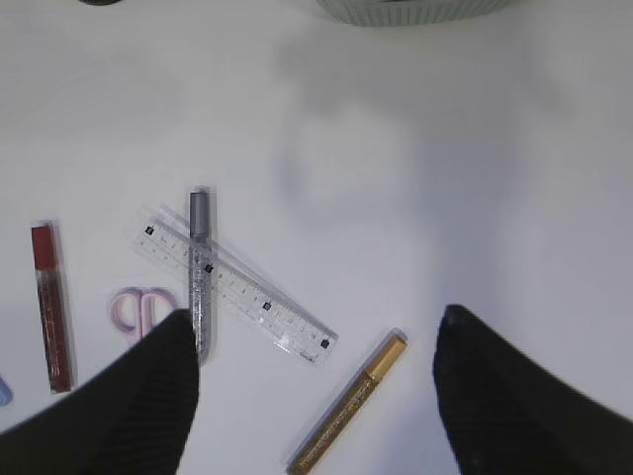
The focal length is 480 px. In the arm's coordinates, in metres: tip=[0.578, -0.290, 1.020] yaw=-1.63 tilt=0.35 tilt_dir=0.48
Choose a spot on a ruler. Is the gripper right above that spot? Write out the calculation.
Ruler: pixel (240, 292)
Where the gripper would land: (366, 214)
Error right in the image ≈ -0.089 m
Error up in the image ≈ -0.057 m
Image right, in the arm's axes = (cos(yaw), sin(yaw)) = (cos(-1.63), sin(-1.63)) = (-0.059, -0.998)
Image up, in the arm's axes = (-sin(yaw), cos(yaw)) = (0.998, -0.059)
Move = error right × image right + error up × image up = -0.089 × (-0.059, -0.998) + (-0.057) × (0.998, -0.059) = (-0.052, 0.092) m
Goal = tip + move = (0.578, -0.290) + (-0.052, 0.092) = (0.526, -0.198) m
Distance to move = √((-0.052)² + 0.092²) = 0.106 m
Lined up (within 0.02 m)? 0.106 ≥ 0.02, so no
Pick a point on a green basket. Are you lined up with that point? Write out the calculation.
Green basket: pixel (363, 17)
Where the gripper would land: (366, 214)
Error right in the image ≈ -0.001 m
Error up in the image ≈ 0.125 m
Image right, in the arm's axes = (cos(yaw), sin(yaw)) = (cos(-1.63), sin(-1.63)) = (-0.059, -0.998)
Image up, in the arm's axes = (-sin(yaw), cos(yaw)) = (0.998, -0.059)
Move = error right × image right + error up × image up = -0.001 × (-0.059, -0.998) + 0.125 × (0.998, -0.059) = (0.125, -0.006) m
Goal = tip + move = (0.578, -0.290) + (0.125, -0.006) = (0.703, -0.296) m
Distance to move = √(0.125² + (-0.006)²) = 0.125 m
Lined up (within 0.02 m)? 0.125 ≥ 0.02, so no
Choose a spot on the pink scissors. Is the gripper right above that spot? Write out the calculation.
Pink scissors: pixel (143, 299)
Where the gripper would land: (366, 214)
Error right in the image ≈ -0.166 m
Error up in the image ≈ -0.067 m
Image right, in the arm's axes = (cos(yaw), sin(yaw)) = (cos(-1.63), sin(-1.63)) = (-0.059, -0.998)
Image up, in the arm's axes = (-sin(yaw), cos(yaw)) = (0.998, -0.059)
Move = error right × image right + error up × image up = -0.166 × (-0.059, -0.998) + (-0.067) × (0.998, -0.059) = (-0.057, 0.170) m
Goal = tip + move = (0.578, -0.290) + (-0.057, 0.170) = (0.521, -0.120) m
Distance to move = √((-0.057)² + 0.170²) = 0.179 m
Lined up (within 0.02 m)? 0.179 ≥ 0.02, so no
